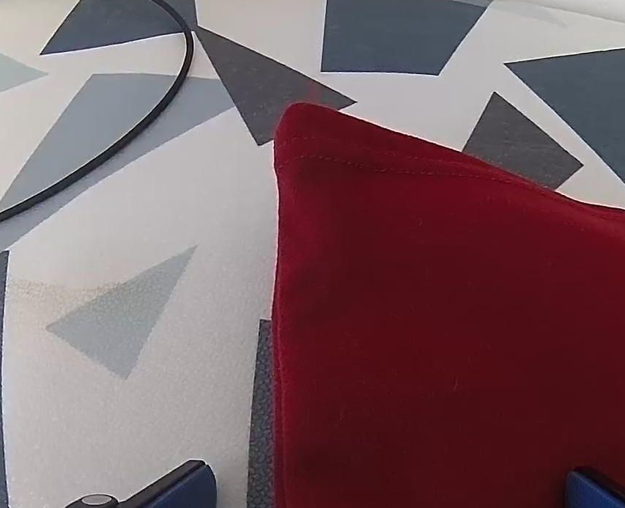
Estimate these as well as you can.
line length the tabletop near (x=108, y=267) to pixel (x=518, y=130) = 186 mm.
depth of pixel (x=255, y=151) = 233 mm.
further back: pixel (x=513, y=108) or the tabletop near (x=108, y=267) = Pixel (x=513, y=108).
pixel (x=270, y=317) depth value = 180 mm.
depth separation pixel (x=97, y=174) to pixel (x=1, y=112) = 45 mm.
